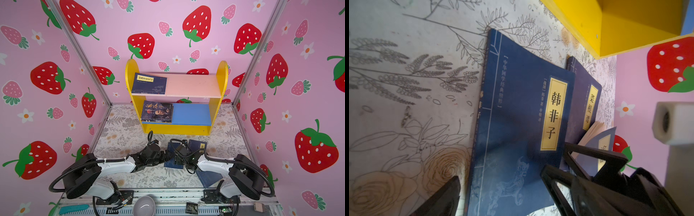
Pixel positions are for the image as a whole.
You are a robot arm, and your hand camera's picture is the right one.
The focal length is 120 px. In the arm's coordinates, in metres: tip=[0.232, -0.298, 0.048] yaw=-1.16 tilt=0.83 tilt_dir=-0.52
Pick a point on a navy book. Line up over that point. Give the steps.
Navy book: pixel (517, 121)
Where the gripper would land: (491, 167)
Offset right in the image ≈ 0.029 m
Offset up in the image ≈ 0.042 m
Image right, in the arm's axes = (cos(yaw), sin(yaw)) = (cos(-1.16), sin(-1.16)) = (0.399, -0.917)
Image up, in the arm's axes = (-sin(yaw), cos(yaw)) = (0.917, 0.399)
Move = offset right * image right + offset up * image up = 0.029 * (0.399, -0.917) + 0.042 * (0.917, 0.399) = (0.050, -0.010) m
New position = tip + move = (0.232, -0.298) + (0.050, -0.010) = (0.282, -0.308) m
Length of the move = sqrt(0.050^2 + (-0.010)^2) = 0.051 m
Lined up before the move (within 0.02 m)? 0.051 >= 0.02, so no
